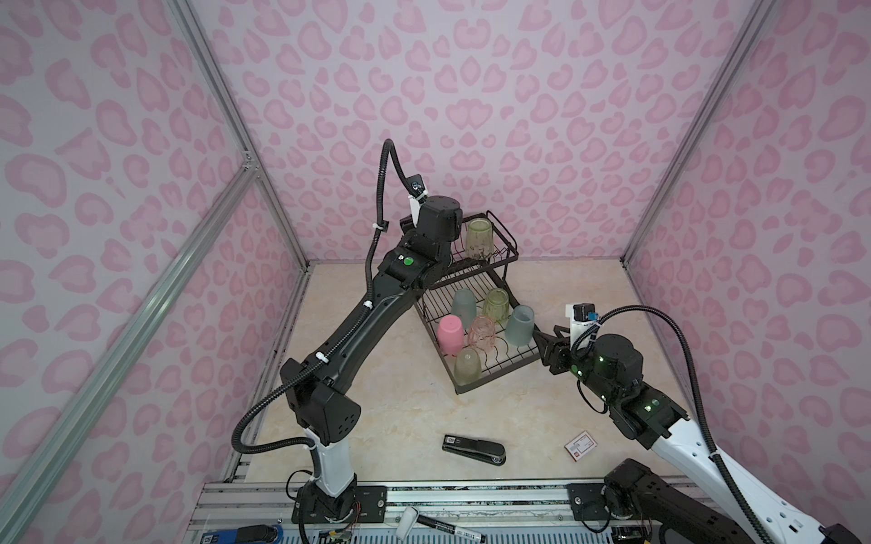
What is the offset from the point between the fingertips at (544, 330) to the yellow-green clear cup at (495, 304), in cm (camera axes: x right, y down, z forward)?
-7.8, -4.6, 21.7
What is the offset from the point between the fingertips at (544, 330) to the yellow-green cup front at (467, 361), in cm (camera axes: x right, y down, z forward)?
-16.3, 9.2, 10.2
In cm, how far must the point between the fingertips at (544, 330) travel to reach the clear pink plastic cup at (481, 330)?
25.1
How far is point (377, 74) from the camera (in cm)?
81.9
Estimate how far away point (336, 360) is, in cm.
46.5
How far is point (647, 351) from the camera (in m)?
1.00
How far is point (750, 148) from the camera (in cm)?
76.9
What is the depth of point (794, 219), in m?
0.68
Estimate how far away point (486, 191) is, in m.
1.06
